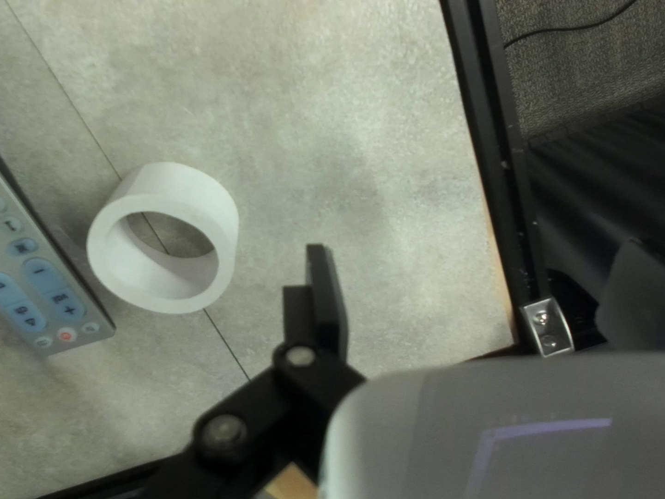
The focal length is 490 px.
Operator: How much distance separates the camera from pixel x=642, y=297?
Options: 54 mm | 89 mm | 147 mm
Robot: 147 mm
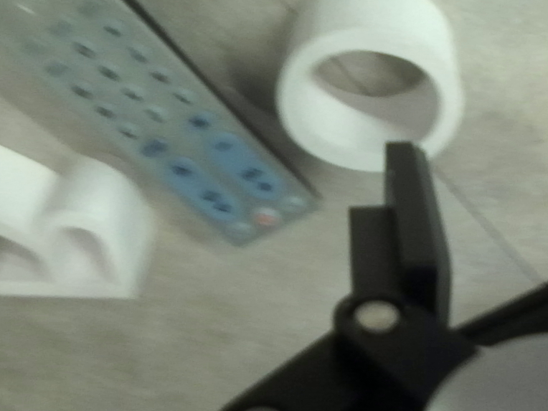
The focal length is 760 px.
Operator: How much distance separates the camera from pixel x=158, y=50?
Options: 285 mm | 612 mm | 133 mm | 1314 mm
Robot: 285 mm
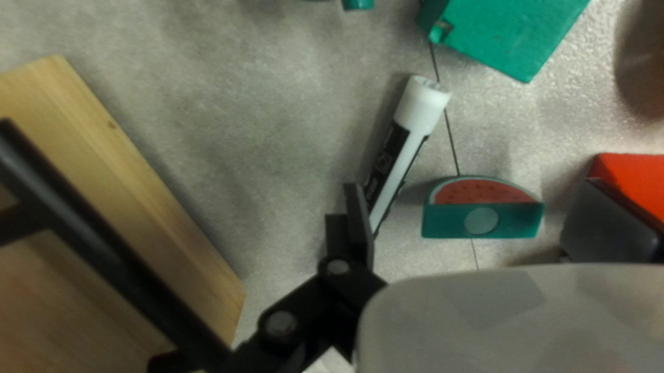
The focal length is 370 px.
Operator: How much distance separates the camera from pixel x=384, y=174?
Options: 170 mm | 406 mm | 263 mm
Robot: 170 mm
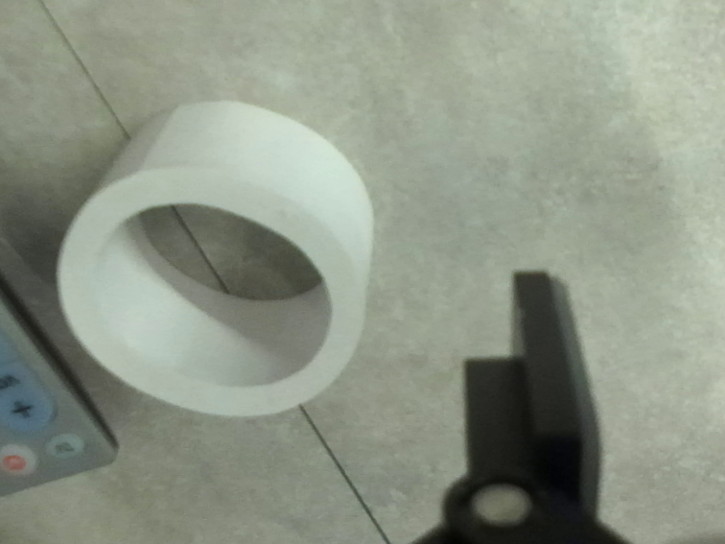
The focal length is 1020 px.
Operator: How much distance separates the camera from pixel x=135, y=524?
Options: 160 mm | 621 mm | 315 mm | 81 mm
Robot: 315 mm
